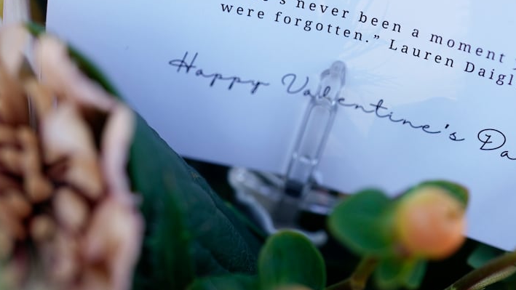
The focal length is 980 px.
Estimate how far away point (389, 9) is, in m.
0.13
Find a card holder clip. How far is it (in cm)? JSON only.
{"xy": [300, 166], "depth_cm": 14.4}
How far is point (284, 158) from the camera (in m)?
0.14
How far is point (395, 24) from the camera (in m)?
0.13
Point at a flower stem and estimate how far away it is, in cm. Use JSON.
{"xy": [466, 286], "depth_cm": 12.2}
